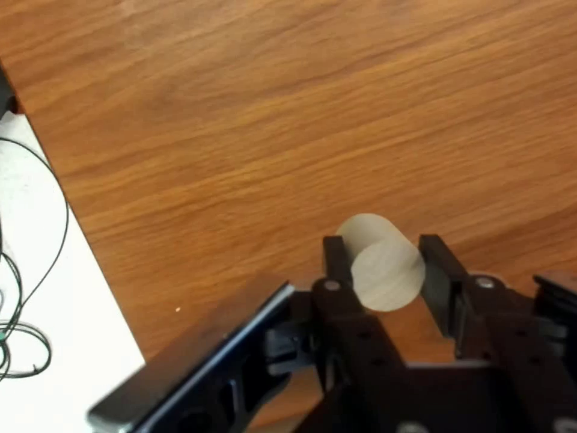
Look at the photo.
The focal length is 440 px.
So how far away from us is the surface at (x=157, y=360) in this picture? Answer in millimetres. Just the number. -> 97
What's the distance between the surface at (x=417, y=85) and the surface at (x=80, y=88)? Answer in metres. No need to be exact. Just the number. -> 0.18
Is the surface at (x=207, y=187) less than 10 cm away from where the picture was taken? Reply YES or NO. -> NO
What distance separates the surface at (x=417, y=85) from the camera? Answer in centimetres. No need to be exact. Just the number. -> 24
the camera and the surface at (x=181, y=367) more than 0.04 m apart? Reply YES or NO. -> YES
